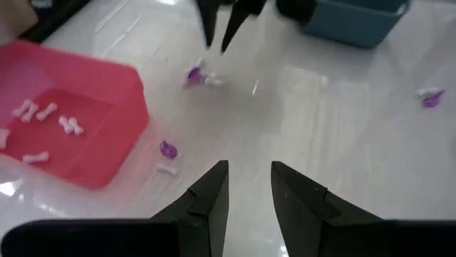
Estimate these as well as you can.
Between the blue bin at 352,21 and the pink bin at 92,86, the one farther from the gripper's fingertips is the blue bin.
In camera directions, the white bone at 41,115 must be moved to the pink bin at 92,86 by 0.062 m right, 0.036 m up and 0.003 m forward.
